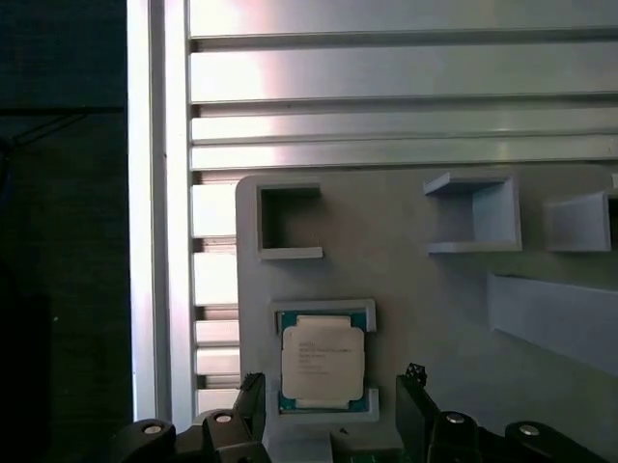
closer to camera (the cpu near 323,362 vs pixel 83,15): the cpu near 323,362
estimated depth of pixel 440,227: 217 mm
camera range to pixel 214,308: 225 mm
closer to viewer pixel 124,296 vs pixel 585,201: pixel 585,201
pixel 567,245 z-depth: 202 mm
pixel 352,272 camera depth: 217 mm
